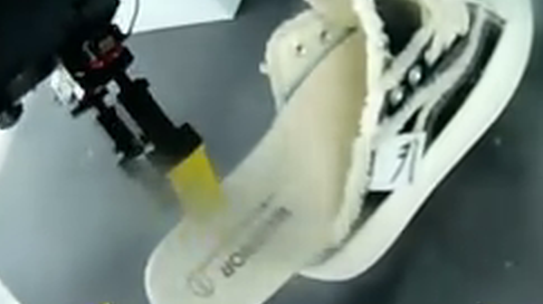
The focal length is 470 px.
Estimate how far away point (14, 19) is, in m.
0.19
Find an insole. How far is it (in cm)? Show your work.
Pixel: (233, 258)
Edges: (243, 161), (331, 238)
Apparent span = √((331 - 243)² + (238 - 161)²) = 117 px
True span ≈ 6.8 cm
Distance from the camera = focal length · true span / apparent span = 470 · 6.8 / 117 = 27.3 cm
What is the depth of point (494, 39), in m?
0.27
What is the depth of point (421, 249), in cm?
28.8
